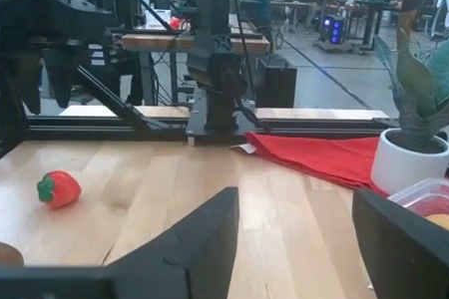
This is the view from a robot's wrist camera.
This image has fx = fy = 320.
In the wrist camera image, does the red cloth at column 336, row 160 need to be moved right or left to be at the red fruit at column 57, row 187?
left
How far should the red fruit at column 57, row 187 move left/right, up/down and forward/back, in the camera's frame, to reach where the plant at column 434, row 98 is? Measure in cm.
46.7 right / 11.2 up / 1.7 forward
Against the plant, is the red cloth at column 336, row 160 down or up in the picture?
down
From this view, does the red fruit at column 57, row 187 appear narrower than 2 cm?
no
